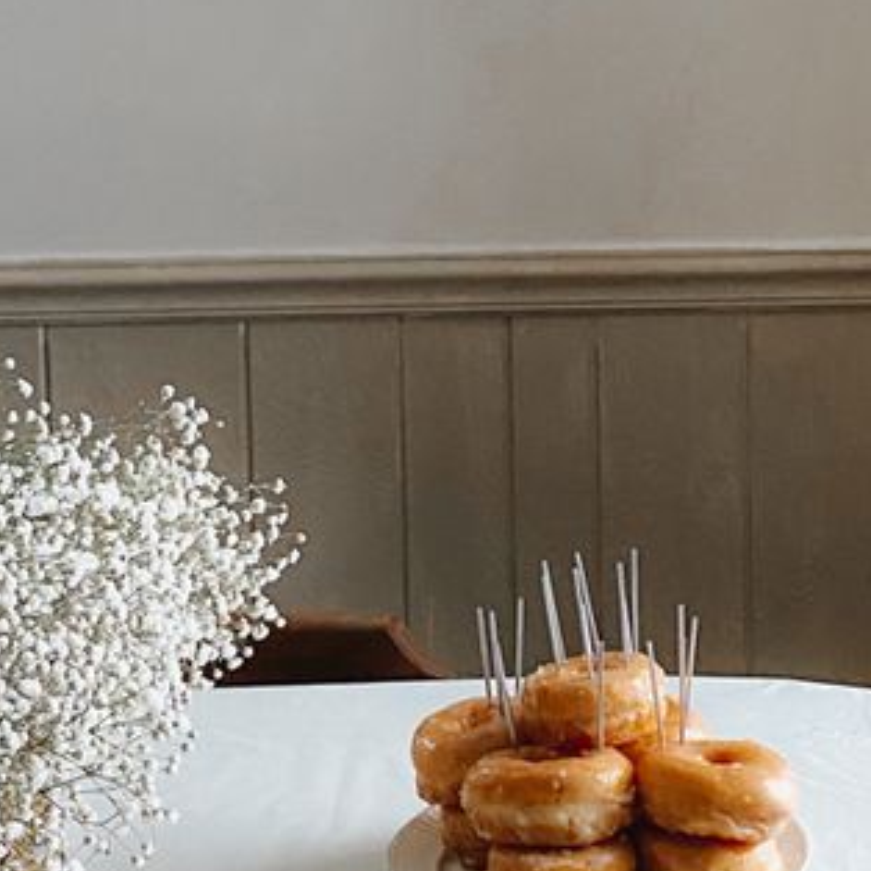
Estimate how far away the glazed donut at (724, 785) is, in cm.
126.9
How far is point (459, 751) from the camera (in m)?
1.377
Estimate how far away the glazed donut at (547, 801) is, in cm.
126.5
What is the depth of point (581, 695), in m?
1.327
